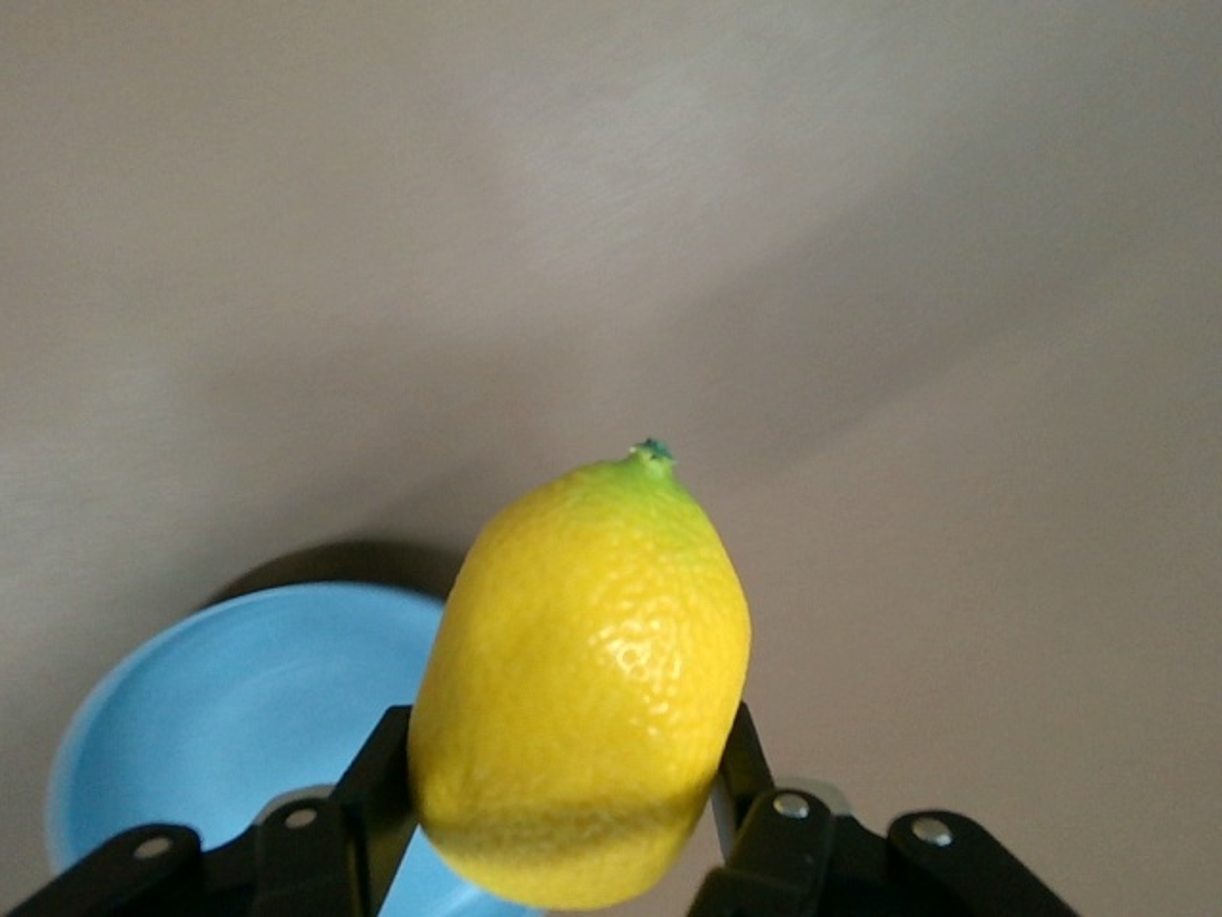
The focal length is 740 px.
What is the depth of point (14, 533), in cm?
28.3
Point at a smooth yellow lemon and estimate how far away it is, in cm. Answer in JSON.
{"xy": [583, 690], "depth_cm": 11.8}
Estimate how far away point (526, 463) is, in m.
0.307
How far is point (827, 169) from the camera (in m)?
0.298
